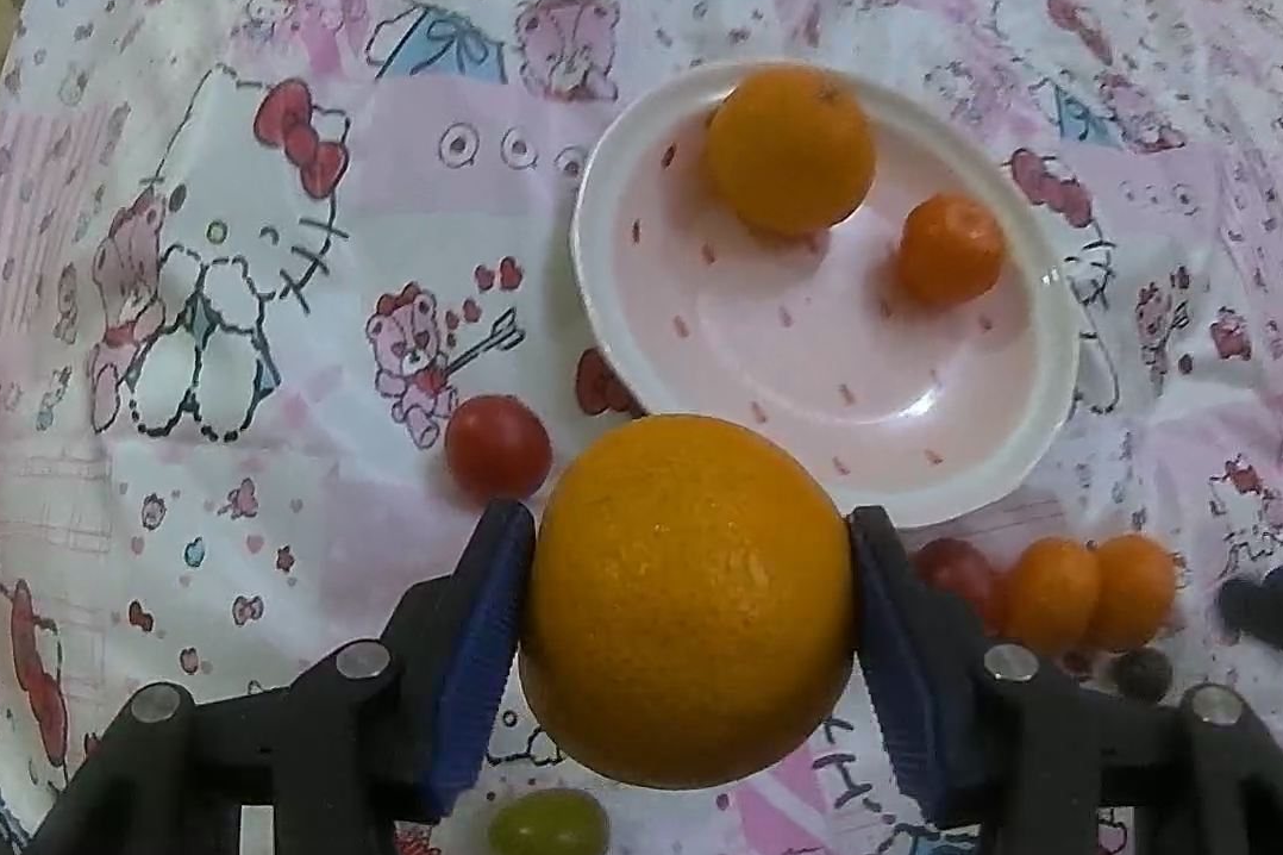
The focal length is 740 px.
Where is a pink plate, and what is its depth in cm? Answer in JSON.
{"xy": [914, 411], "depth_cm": 26.3}
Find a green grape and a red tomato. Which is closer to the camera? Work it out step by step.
Green grape: at (550, 841), depth ≈ 15.4 cm
Red tomato: at (498, 449), depth ≈ 20.1 cm
Compare the depths: 15.4 < 20.1
Closer: green grape
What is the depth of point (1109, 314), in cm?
29.8
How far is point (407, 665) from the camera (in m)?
0.076
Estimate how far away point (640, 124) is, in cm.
27.0
